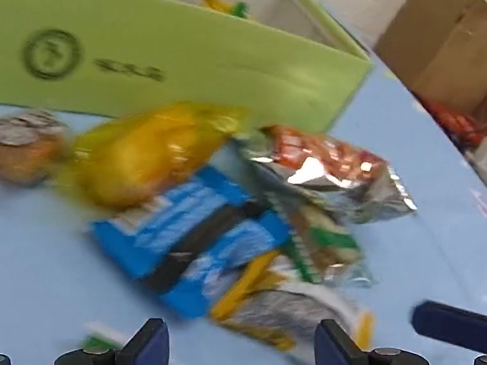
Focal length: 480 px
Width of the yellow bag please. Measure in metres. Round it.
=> around 0.04 m
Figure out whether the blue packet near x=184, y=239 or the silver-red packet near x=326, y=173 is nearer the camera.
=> the blue packet
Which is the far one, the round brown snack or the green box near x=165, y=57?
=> the green box
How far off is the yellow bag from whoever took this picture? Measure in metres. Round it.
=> around 0.24 m
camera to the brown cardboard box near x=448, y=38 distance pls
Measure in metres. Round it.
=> around 0.87 m
